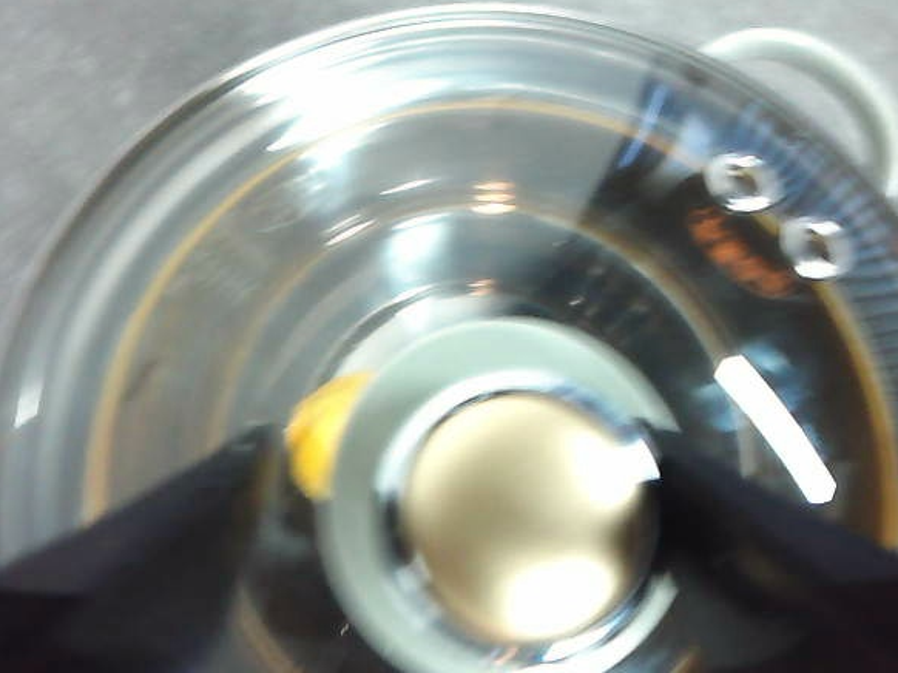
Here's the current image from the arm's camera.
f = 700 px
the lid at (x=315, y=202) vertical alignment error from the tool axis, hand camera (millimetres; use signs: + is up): 28
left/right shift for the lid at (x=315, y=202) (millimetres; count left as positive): 40
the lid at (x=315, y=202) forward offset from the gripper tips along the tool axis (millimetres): 90
